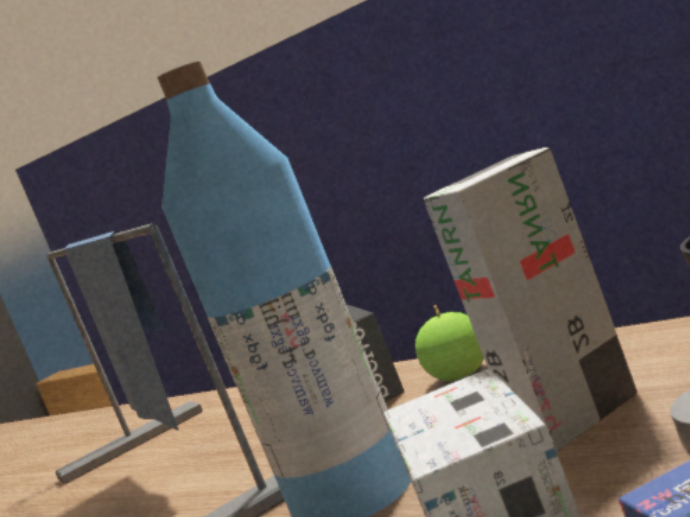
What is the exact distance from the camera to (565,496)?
463 millimetres

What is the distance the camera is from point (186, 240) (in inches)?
24.21

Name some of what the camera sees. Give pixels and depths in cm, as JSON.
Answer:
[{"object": "bottle", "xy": [276, 311], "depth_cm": 60.7}, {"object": "box", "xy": [533, 293], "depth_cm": 60.8}]

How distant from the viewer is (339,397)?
621mm

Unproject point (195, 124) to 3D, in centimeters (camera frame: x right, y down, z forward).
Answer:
(-9.4, -8.4, 61.1)

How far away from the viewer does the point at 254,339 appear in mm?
612

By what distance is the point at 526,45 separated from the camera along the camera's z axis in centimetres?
105.8

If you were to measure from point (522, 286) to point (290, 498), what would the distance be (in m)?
0.207

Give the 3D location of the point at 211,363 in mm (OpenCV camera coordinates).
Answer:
(-96, 75, 704)

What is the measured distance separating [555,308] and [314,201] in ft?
2.428

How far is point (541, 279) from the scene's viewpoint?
0.612 m

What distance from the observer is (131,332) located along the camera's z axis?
817 millimetres

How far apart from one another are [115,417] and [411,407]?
743 millimetres

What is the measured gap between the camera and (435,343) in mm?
805
